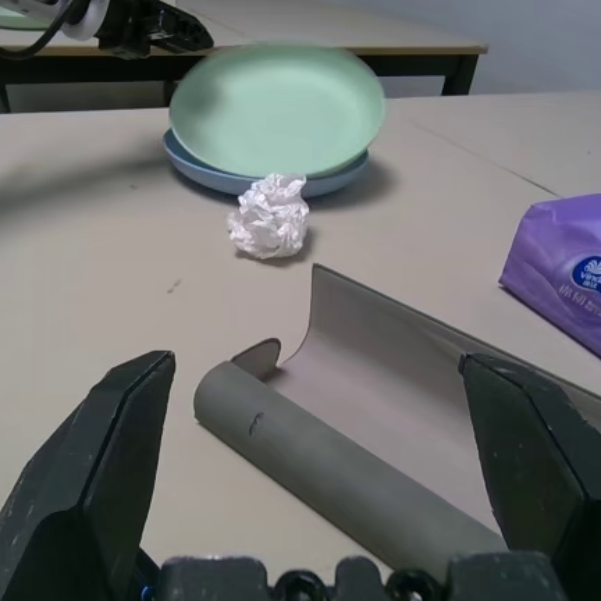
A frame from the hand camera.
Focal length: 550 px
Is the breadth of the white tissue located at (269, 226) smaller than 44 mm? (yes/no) No
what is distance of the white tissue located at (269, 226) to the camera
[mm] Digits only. 370
